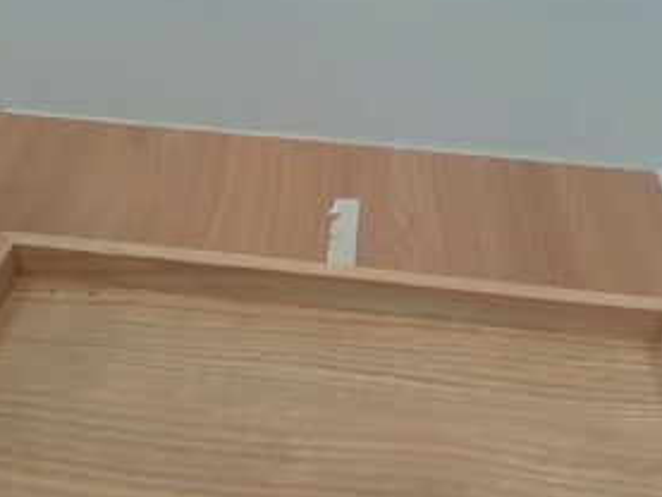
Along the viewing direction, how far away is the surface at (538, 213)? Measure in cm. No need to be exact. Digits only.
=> 44
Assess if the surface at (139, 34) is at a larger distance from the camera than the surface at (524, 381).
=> Yes
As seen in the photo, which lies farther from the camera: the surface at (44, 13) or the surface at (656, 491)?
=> surface at (44, 13)
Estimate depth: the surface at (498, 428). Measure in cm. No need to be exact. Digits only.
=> 30
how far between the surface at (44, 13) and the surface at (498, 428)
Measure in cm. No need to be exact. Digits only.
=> 31
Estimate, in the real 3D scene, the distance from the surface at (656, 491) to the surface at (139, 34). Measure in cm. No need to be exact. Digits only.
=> 32
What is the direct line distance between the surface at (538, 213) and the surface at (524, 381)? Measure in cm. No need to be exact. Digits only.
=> 14
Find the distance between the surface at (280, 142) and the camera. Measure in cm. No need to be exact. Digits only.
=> 49
